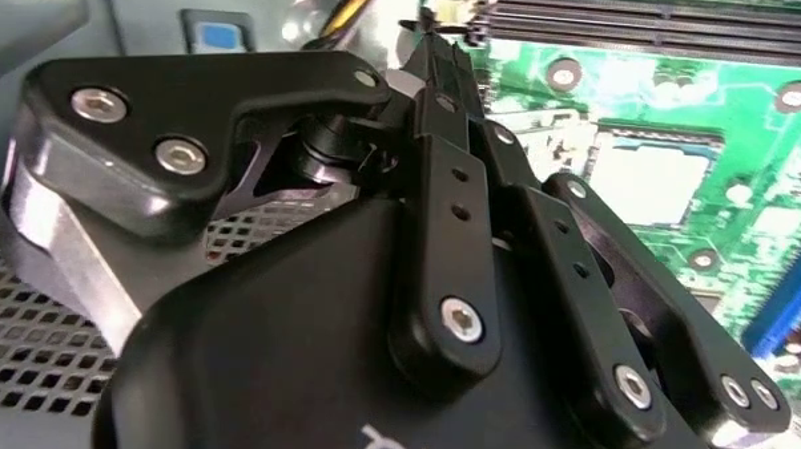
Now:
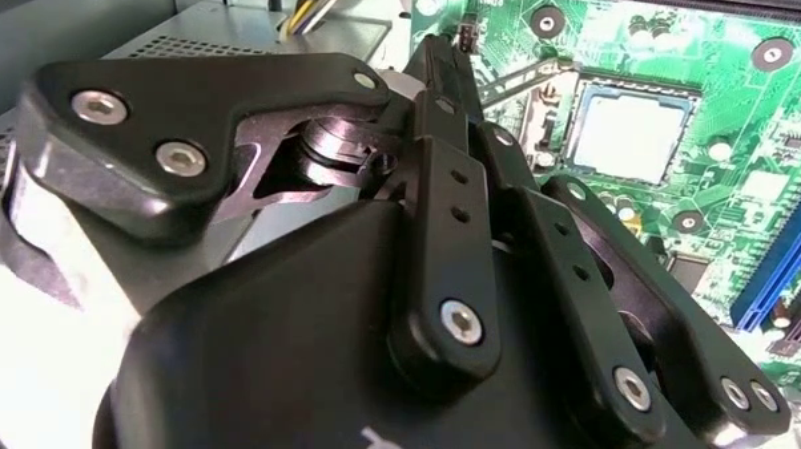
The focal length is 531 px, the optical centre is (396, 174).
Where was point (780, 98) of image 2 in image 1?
[798, 139]
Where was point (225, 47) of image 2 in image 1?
hidden
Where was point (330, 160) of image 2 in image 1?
moved
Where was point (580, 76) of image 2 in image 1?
[599, 128]
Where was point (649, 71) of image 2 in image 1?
[670, 119]
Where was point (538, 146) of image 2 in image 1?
hidden
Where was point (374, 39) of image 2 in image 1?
hidden
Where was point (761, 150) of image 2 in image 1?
[778, 189]
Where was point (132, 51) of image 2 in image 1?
hidden
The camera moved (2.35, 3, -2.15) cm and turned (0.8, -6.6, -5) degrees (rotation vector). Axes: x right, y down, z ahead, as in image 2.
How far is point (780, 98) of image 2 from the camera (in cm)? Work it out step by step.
Same point in image 1: (798, 139)
Lens distortion: small
Without the rotation = (798, 139) rotated by (-0.8, 6.6, 5) degrees = (905, 185)
Parallax in x = 905 - 780 = 125 px
Pixels from centre = 905 - 396 = 509 px
Depth = (focal length × move right - pixels from centre × move ahead) / parallax = (531 × 2.35 - 509 × (-2.15)) / 125 = (1247.85 - (-1094.35)) / 125 = 2342.2 / 125 = 18.7 cm
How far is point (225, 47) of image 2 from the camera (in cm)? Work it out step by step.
Same point in image 1: hidden, so can't triangulate
Depth ≈ 19.1 cm
